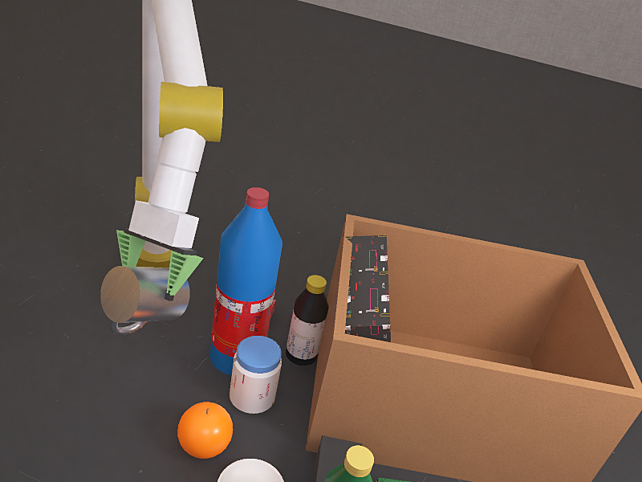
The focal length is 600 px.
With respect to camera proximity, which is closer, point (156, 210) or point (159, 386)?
point (156, 210)

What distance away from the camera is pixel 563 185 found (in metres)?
1.763

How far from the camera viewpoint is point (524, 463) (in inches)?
32.98

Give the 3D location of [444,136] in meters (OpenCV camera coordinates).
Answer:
(0.390, -0.332, 1.913)

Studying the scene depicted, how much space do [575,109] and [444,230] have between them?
1.261 meters

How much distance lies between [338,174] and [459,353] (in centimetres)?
65.1

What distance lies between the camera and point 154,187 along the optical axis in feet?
2.463

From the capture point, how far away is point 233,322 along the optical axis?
894 millimetres

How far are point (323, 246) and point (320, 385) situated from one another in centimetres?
51.8

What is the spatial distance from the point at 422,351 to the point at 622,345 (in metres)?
0.299

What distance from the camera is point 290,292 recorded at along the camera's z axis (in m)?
1.148

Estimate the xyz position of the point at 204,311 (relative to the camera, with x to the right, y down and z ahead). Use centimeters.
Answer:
(-20.6, 12.4, 106.6)

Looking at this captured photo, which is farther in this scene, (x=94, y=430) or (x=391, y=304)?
(x=391, y=304)

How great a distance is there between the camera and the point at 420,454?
84.6 cm

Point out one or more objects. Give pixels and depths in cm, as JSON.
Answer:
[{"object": "box", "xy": [368, 289], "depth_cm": 85.7}, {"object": "jar", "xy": [255, 374], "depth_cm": 85.3}, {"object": "mug", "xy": [140, 297], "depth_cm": 72.4}, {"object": "bottle", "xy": [245, 279], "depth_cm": 84.7}]

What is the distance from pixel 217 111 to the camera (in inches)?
28.97

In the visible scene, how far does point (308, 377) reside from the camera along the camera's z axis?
97.9 cm

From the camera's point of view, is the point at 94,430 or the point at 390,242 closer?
the point at 94,430
